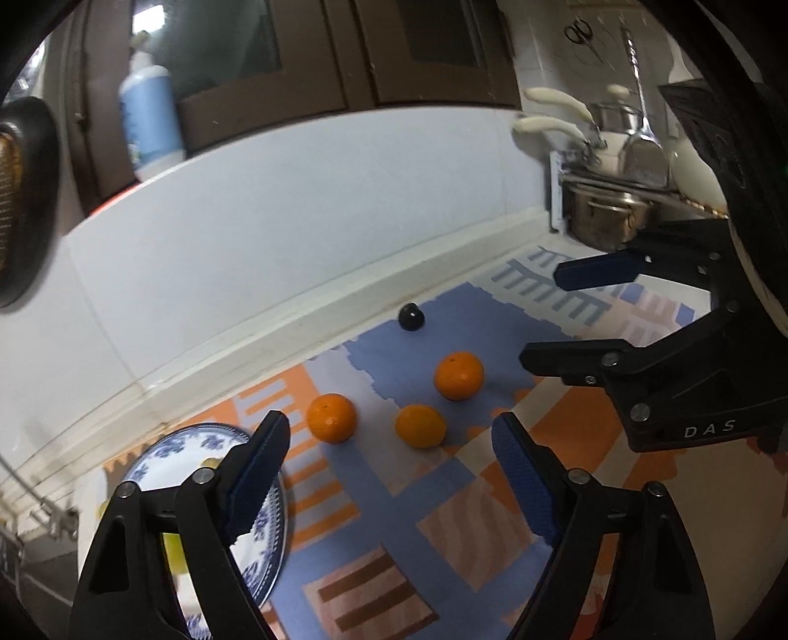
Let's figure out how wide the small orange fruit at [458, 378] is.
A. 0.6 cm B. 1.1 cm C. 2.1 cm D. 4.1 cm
D. 4.1 cm
